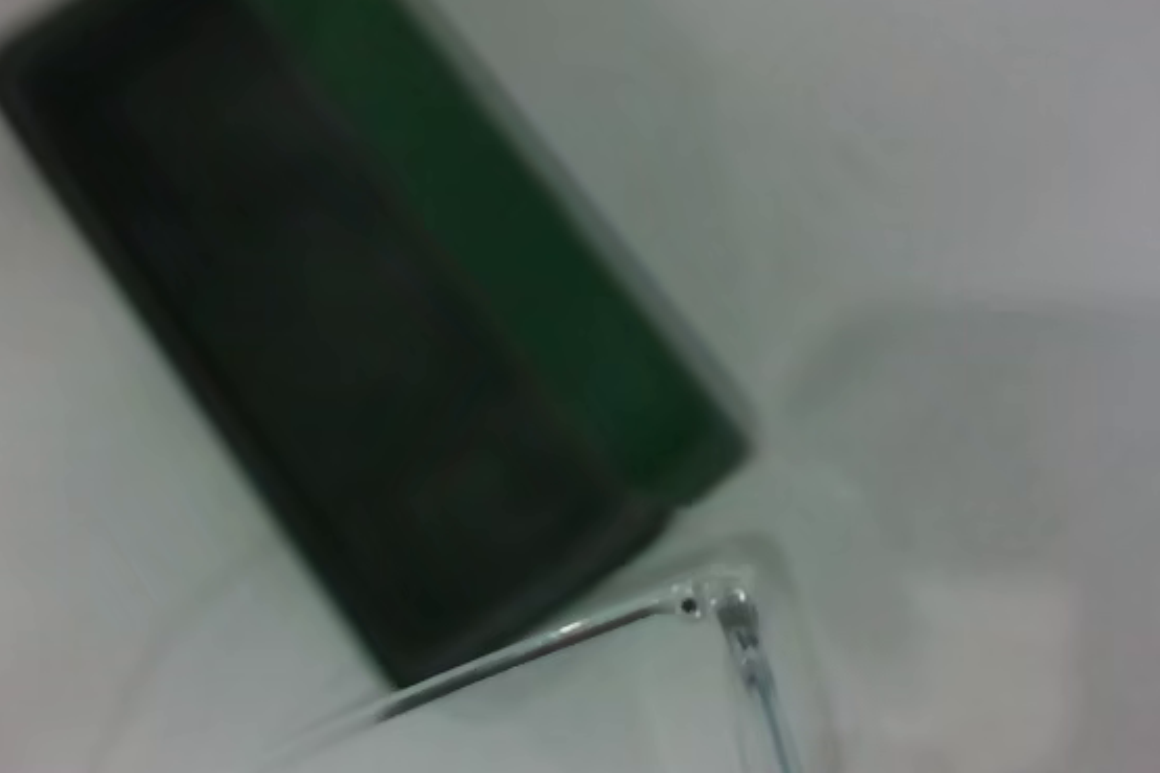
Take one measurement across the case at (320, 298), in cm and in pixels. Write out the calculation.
Real size: about 8.6 cm
Opposite edges: (189, 389), (538, 148)
Size in the image = sqrt((538 - 189)^2 + (389 - 148)^2) = 424 px
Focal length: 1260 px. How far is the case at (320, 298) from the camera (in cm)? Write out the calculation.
Distance from the camera = focal length * real size / size in the image = 1260 * 8.6 / 424 = 25.6 cm
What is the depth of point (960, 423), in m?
0.242
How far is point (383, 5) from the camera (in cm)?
26.8
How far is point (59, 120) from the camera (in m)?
0.263
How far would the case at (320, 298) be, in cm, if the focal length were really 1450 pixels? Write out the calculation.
Distance from the camera = focal length * real size / size in the image = 1450 * 8.6 / 424 = 29.4 cm
